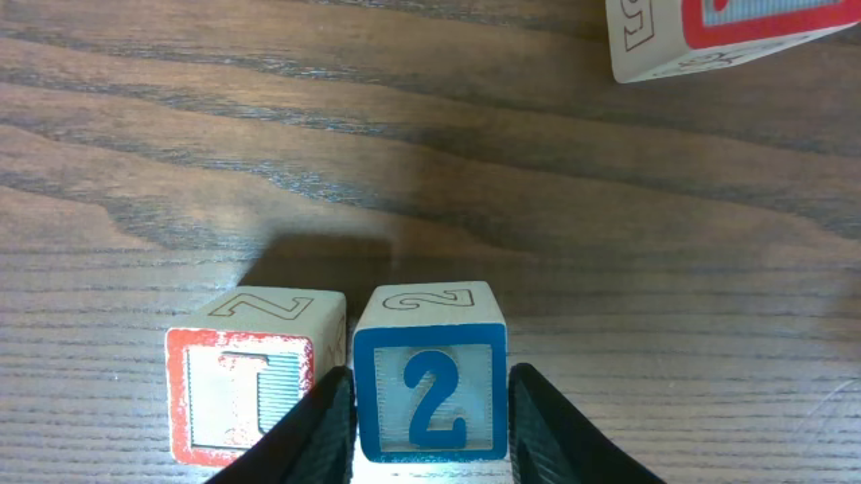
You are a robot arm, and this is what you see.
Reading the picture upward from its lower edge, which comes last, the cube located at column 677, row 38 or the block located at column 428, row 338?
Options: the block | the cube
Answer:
the cube
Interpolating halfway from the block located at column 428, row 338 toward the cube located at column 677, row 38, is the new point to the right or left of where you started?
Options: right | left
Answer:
right
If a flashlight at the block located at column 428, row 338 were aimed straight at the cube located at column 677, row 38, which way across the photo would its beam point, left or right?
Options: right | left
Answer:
right
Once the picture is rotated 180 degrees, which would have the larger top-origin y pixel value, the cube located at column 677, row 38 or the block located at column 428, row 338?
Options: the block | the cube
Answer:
the cube
